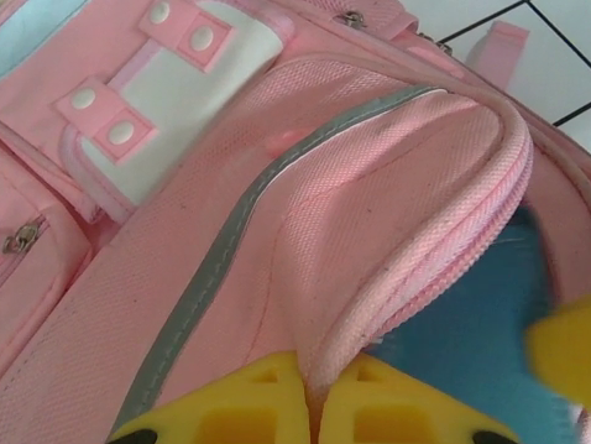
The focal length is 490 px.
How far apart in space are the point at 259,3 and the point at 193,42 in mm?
39

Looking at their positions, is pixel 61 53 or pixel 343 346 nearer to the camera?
pixel 343 346

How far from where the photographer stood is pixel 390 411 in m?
0.072

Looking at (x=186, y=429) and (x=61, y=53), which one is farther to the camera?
(x=61, y=53)

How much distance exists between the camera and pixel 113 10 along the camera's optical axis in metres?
0.261

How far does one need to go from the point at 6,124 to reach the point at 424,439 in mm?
254

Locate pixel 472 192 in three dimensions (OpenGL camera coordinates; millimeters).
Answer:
(33, 6, -91)

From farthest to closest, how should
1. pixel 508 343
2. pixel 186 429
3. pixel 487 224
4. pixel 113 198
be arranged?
1. pixel 113 198
2. pixel 508 343
3. pixel 487 224
4. pixel 186 429

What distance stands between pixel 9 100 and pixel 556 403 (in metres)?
0.272

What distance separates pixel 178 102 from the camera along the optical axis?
0.760 ft

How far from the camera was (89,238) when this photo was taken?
0.771 ft

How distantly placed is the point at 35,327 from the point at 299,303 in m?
0.165

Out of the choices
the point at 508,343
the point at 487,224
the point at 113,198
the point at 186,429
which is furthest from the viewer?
the point at 113,198

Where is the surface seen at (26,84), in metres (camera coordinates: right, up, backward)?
(-0.140, 0.072, -0.253)

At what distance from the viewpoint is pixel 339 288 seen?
9.7cm

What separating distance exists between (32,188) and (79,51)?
7.7 centimetres

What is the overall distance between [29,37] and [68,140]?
8.4cm

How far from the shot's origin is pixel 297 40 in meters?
0.231

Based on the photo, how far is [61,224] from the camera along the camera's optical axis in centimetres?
23.6

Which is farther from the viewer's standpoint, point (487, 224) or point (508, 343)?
point (508, 343)

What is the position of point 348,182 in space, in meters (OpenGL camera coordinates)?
(0.013, 0.010, -0.120)

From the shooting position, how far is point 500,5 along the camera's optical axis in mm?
373

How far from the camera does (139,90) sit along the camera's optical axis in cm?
23.9
